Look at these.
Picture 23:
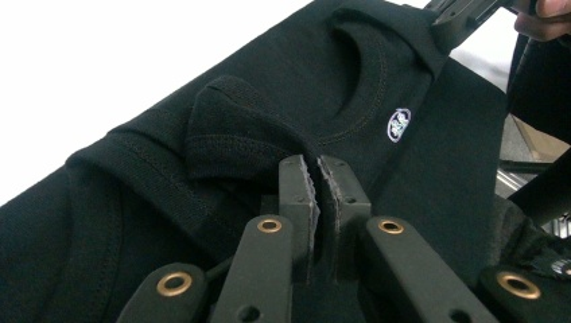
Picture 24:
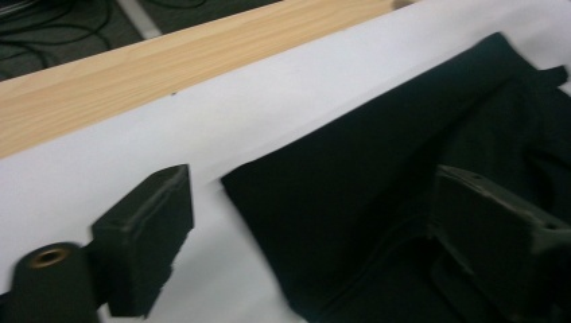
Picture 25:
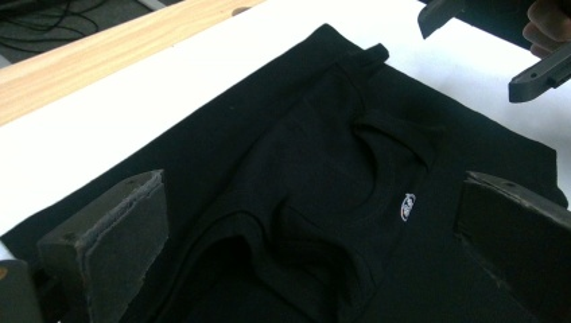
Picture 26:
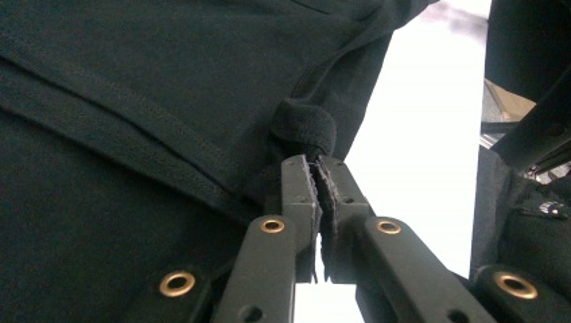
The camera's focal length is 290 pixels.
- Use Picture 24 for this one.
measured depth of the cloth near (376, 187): 8.8 inches
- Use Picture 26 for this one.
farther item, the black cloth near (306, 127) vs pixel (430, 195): Pixel (430, 195)
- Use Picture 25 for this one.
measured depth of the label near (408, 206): 9.5 inches
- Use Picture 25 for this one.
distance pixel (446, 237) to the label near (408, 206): 1.4 inches
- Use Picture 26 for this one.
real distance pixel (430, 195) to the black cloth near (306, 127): 3.9 inches
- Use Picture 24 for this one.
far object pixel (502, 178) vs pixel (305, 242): Pixel (502, 178)
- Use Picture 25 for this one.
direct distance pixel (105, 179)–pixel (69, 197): 0.9 inches
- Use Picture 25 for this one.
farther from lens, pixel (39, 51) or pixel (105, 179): Pixel (39, 51)
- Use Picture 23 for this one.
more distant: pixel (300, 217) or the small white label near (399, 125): The small white label near (399, 125)
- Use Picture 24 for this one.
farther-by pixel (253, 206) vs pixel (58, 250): 5.7 inches
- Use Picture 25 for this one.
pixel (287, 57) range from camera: 13.1 inches
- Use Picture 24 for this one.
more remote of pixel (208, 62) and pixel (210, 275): Pixel (208, 62)
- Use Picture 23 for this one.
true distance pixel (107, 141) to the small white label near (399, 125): 6.1 inches
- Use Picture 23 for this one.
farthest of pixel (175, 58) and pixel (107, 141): Pixel (175, 58)
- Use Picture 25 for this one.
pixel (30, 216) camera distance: 7.3 inches
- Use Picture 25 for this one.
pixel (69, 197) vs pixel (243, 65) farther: Pixel (243, 65)
